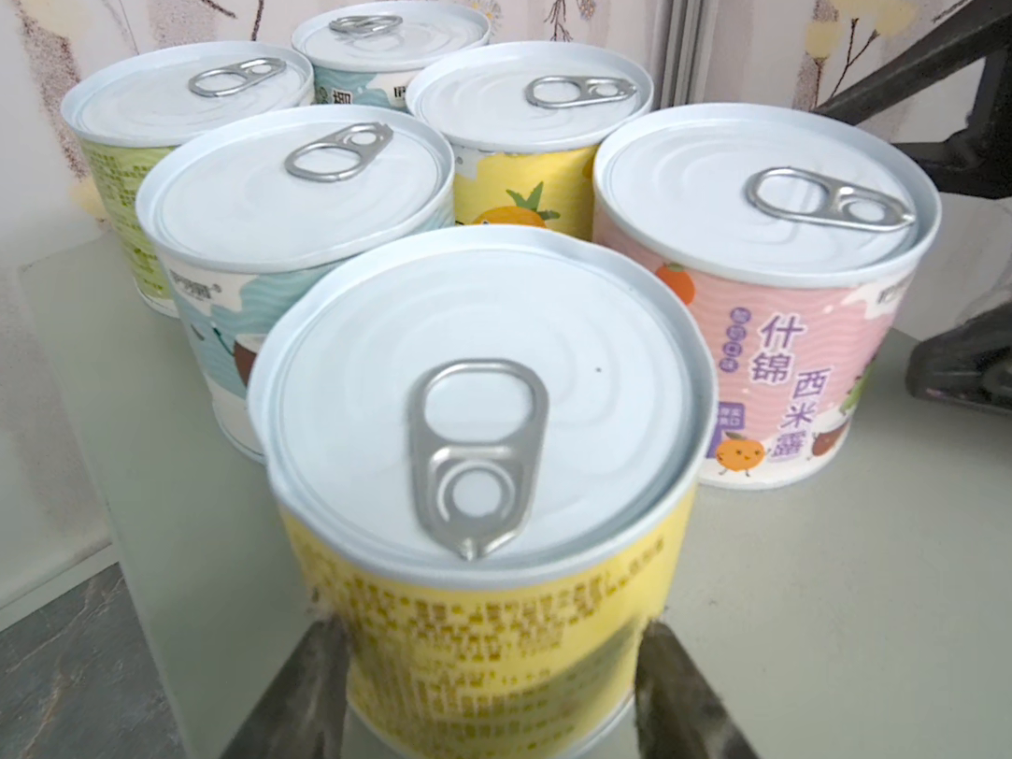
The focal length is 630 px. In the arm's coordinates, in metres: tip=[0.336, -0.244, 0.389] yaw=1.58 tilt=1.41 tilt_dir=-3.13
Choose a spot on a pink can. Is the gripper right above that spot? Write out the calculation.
Pink can: at (772, 210)
Going straight down, the gripper lands at: (484, 650)
Gap right in the picture ≈ 0.063 m
Gap up in the picture ≈ 0.071 m
Picture right, in the arm's axes = (cos(yaw), sin(yaw)) = (cos(1.58), sin(1.58)) = (-0.009, 1.000)
Picture up, in the arm's axes = (-sin(yaw), cos(yaw)) = (-1.000, -0.009)
Move = gap right × picture right + gap up × picture up = 0.063 × (-0.009, 1.000) + 0.071 × (-1.000, -0.009) = (-0.072, 0.062) m
Target = tip + move = (0.336, -0.244) + (-0.072, 0.062) = (0.264, -0.182) m
Length of the move = √((-0.072)² + 0.062²) = 0.095 m
Lined up (within 0.02 m)? 0.095 ≥ 0.02, so no
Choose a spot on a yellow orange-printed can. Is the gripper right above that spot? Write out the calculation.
Yellow orange-printed can: at (479, 424)
Going straight down, the gripper lands at: (484, 650)
Gap right in the picture ≈ 0.000 m
Gap up in the picture ≈ 0.017 m
Picture right, in the arm's axes = (cos(yaw), sin(yaw)) = (cos(1.58), sin(1.58)) = (-0.009, 1.000)
Picture up, in the arm's axes = (-sin(yaw), cos(yaw)) = (-1.000, -0.009)
Move = gap right × picture right + gap up × picture up = 0.000 × (-0.009, 1.000) + 0.017 × (-1.000, -0.009) = (-0.017, 0.000) m
Target = tip + move = (0.336, -0.244) + (-0.017, 0.000) = (0.319, -0.244) m
Length of the move = √((-0.017)² + 0.000²) = 0.017 m
Lined up (within 0.02 m)? 0.017 < 0.02, so yes
